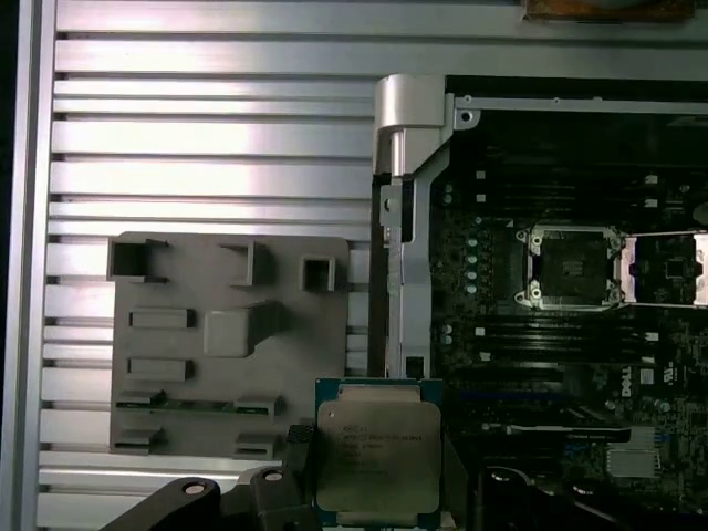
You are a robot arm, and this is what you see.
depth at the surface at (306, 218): 0.417m
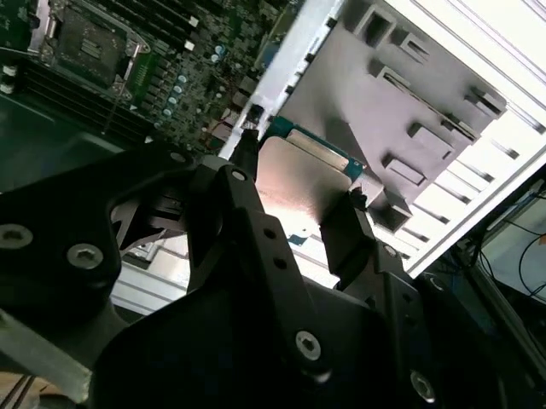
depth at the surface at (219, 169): 0.112m
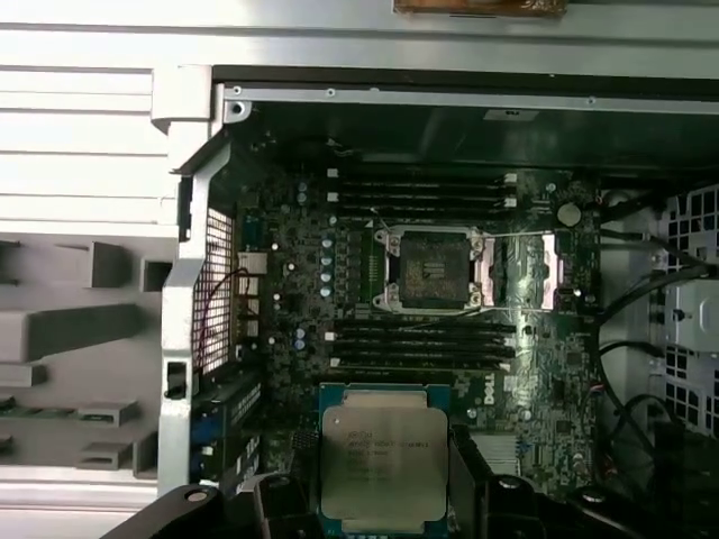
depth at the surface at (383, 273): 0.380m
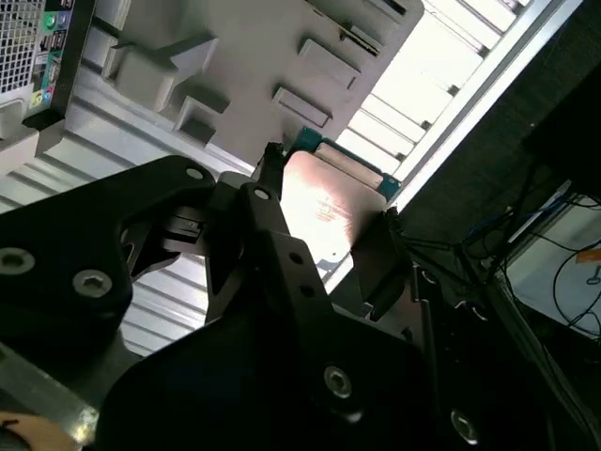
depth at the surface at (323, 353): 0.065m
